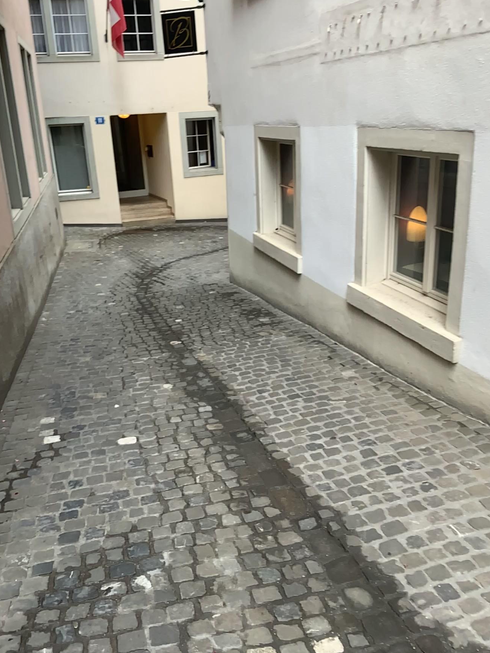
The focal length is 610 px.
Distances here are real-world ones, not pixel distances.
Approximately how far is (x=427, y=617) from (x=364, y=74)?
11.4 ft

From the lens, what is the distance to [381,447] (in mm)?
3269

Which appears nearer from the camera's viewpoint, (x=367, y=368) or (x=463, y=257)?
(x=463, y=257)

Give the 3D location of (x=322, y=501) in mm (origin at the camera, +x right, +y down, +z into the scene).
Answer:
(357, 810, 2826)

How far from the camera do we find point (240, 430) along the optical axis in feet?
11.9

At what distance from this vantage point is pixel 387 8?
12.5 feet

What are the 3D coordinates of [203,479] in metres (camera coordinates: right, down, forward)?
(-0.21, 0.78, 3.10)

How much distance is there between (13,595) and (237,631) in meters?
0.87

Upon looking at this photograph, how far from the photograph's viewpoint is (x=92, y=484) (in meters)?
3.10

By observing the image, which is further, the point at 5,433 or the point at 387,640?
the point at 5,433

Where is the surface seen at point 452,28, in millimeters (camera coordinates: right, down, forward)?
(1120, -1606, 3234)

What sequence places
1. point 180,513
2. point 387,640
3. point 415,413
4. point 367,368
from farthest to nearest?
point 367,368 > point 415,413 > point 180,513 > point 387,640

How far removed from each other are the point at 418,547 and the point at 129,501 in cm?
133

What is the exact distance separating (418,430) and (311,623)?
157cm

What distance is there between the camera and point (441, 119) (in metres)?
3.45

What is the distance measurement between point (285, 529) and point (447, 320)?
1.90 metres

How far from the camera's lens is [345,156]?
465cm

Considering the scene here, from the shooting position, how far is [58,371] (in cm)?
474

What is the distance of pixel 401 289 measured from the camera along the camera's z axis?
443 centimetres

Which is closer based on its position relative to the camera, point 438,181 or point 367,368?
point 438,181

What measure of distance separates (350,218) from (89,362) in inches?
93.7

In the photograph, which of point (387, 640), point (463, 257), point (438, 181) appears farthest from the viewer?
point (438, 181)

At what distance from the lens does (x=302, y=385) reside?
4.24 meters
